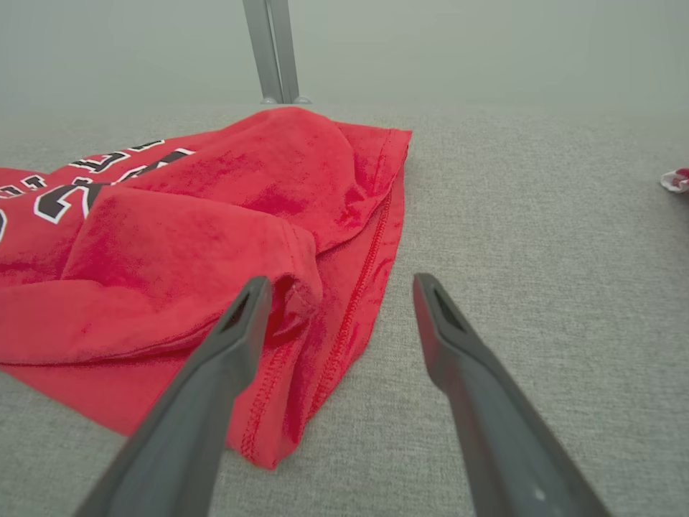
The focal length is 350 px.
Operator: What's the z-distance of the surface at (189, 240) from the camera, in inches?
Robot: Roughly 6.8 in.
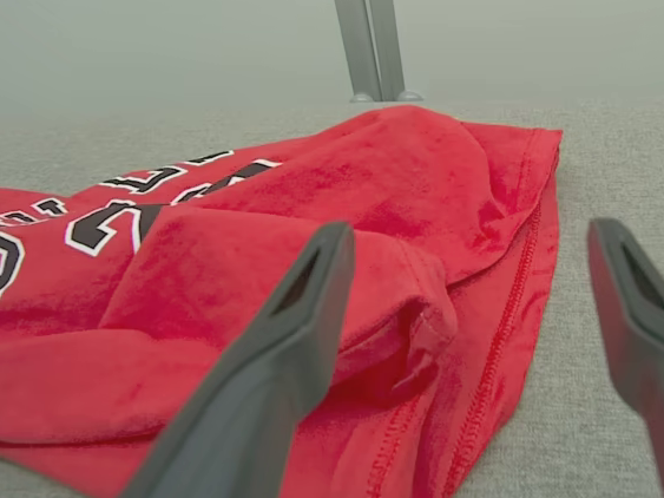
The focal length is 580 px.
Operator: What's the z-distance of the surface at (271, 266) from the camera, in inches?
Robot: Roughly 9.3 in.
